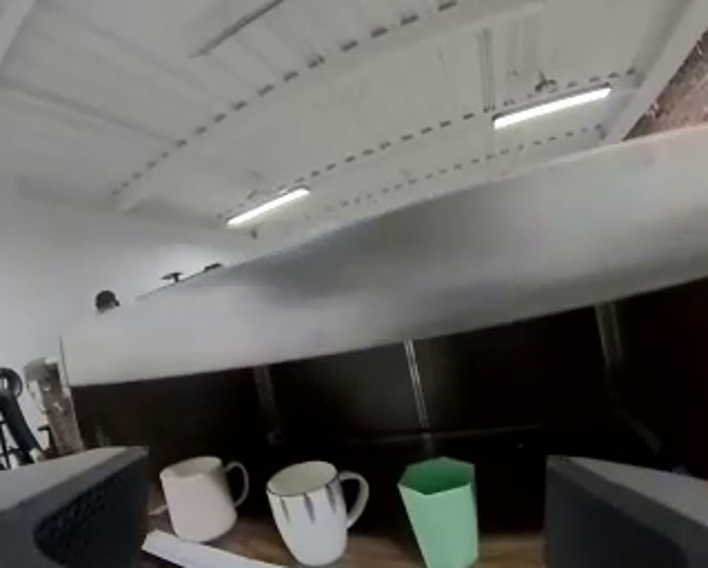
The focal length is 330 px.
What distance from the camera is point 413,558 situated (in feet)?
0.941

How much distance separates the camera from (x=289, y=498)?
29.3 centimetres

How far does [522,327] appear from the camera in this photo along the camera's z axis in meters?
0.563

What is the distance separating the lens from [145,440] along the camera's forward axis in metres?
0.471

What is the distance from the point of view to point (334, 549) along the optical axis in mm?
300

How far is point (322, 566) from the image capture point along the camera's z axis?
0.292 m

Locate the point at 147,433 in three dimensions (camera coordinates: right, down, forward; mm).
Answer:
(-345, 253, 479)

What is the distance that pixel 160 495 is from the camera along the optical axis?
0.464 meters

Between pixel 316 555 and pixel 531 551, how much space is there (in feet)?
0.714

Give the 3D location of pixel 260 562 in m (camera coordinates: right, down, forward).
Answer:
(-0.103, 0.317, 0.307)

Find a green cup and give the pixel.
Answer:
(440,515)

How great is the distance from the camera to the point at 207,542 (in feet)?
1.145
